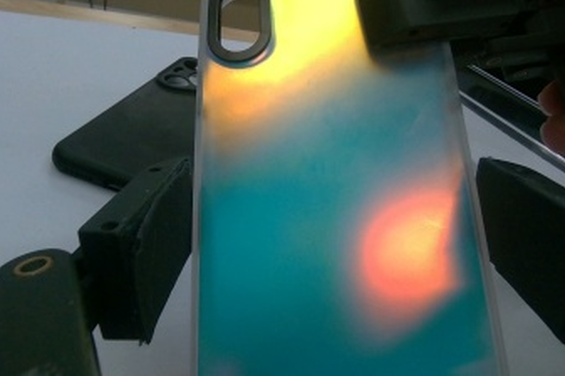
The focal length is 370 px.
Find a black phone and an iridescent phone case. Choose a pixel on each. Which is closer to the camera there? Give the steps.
Black phone: pixel (138, 135), depth ≈ 21.0 cm
Iridescent phone case: pixel (342, 281), depth ≈ 7.8 cm
Comparison: 7.8 < 21.0
Answer: iridescent phone case
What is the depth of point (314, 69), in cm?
9.1
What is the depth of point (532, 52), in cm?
12.6
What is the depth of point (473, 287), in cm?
7.7
